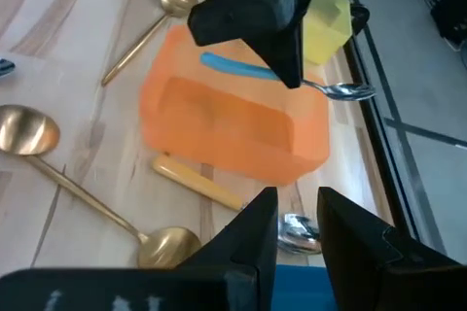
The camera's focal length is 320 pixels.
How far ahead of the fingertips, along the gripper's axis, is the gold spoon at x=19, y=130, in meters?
Approx. 0.156 meters.
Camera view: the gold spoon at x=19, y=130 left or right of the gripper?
Left.
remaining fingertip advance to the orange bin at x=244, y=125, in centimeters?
Approx. 27.0 centimeters.
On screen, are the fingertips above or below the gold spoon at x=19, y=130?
Below.
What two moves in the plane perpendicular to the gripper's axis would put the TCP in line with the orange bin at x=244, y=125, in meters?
0.047 meters left; 0.052 meters down.
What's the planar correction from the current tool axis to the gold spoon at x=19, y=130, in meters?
0.225 meters left; 0.023 meters down.
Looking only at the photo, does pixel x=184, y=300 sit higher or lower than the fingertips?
Lower.
